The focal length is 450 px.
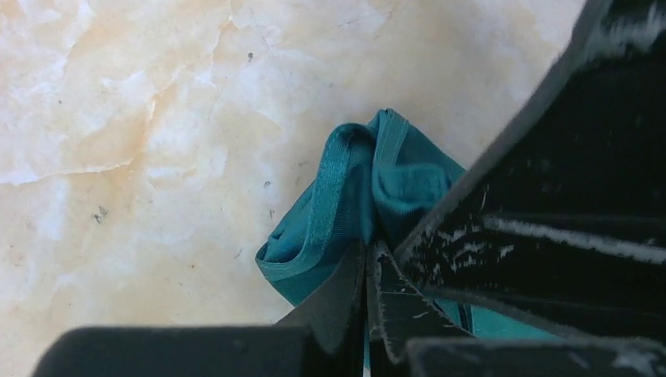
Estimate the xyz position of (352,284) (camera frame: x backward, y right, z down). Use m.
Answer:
(-0.103, 0.005, 0.022)

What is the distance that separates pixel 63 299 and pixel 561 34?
0.758 ft

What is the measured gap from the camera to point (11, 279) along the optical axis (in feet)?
0.592

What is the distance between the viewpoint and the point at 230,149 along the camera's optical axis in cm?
18.5

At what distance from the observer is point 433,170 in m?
0.153

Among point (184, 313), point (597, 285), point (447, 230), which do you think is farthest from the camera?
point (184, 313)

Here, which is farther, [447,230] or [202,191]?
[202,191]

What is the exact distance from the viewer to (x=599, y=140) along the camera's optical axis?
0.081 m

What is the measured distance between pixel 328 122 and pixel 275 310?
0.078 m

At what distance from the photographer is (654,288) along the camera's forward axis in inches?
3.16

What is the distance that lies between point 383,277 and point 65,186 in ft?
0.469

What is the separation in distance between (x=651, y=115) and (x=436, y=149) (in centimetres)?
9.2

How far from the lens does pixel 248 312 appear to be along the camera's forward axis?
0.575 feet

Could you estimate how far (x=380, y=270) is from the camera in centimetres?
11.3

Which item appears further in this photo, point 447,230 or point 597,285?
point 447,230

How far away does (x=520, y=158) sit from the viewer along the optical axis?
3.66 inches

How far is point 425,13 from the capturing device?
19.2cm

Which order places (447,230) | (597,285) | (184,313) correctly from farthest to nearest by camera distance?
(184,313), (447,230), (597,285)

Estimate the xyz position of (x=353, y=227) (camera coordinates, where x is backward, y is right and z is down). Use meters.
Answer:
(-0.144, 0.007, 0.013)

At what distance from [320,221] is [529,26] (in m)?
0.130

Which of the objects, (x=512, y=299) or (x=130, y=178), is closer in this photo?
(x=512, y=299)

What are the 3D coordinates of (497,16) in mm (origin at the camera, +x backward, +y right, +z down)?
(-190, 72, -75)

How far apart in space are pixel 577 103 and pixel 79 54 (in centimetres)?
19.2
